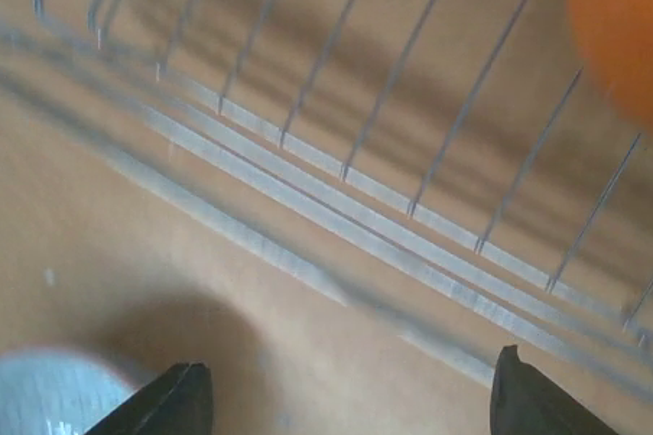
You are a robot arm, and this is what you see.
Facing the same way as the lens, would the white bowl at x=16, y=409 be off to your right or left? left
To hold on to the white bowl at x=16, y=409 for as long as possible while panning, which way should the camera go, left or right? left
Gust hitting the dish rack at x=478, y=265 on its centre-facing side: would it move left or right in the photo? right
